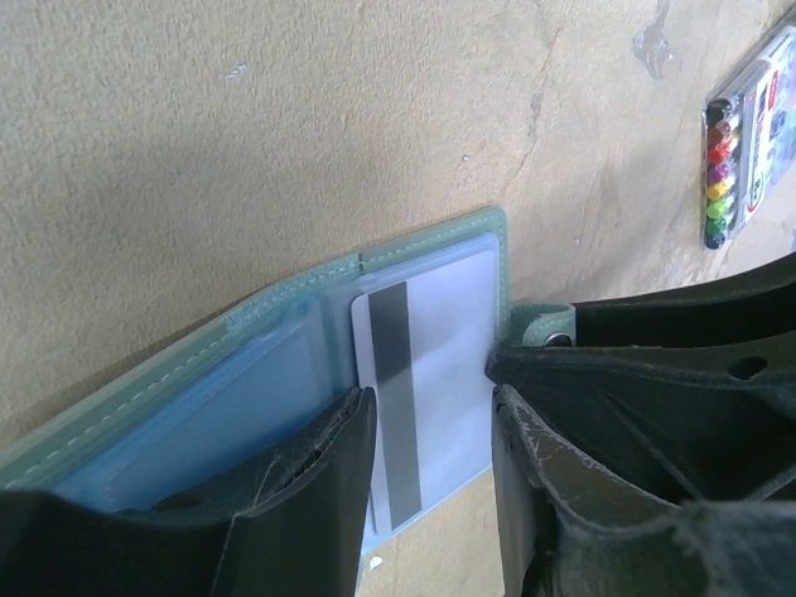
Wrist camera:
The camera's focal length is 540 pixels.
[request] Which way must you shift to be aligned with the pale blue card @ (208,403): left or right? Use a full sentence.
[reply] To center on the pale blue card @ (208,403), the arm must translate left.
